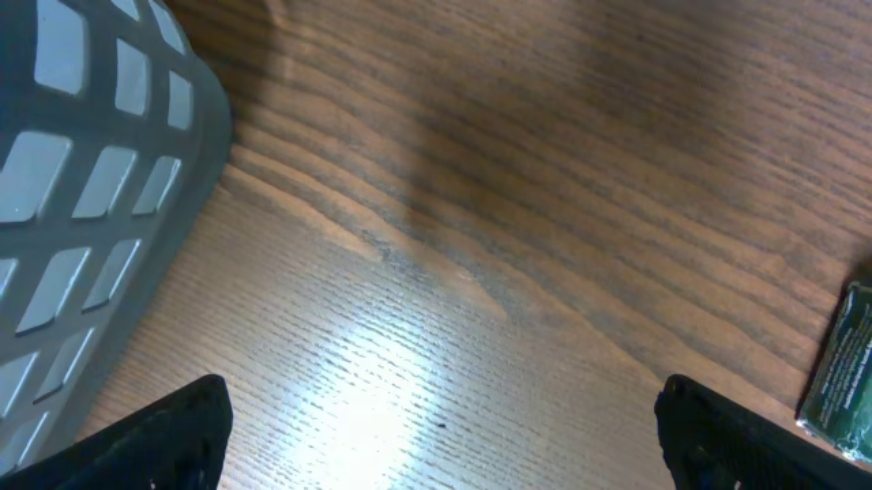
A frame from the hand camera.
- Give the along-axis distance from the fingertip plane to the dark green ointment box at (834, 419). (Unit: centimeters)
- 5.3 centimeters
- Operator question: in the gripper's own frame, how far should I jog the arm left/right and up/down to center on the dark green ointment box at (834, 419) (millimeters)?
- 154 millimeters to the right, 64 millimeters down
